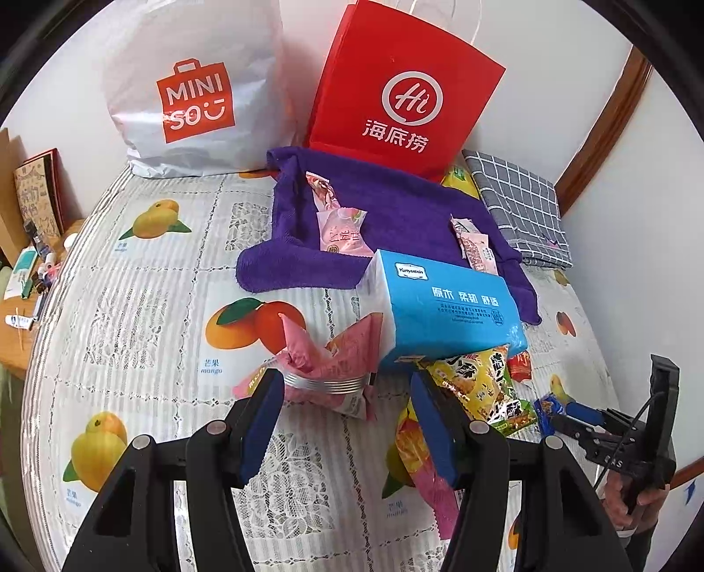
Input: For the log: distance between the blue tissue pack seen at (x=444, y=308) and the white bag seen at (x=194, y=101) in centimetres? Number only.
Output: 33.8
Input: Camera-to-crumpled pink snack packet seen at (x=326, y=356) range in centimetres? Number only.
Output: 16.9
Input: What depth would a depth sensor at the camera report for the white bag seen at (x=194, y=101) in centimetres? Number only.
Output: 20.2
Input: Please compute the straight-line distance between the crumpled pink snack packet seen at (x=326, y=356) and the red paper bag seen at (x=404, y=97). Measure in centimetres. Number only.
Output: 33.0
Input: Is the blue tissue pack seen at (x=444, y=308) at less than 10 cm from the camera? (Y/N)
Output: N
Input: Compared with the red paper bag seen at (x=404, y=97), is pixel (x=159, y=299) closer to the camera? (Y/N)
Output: Y
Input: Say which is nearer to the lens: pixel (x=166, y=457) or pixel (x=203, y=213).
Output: pixel (x=166, y=457)
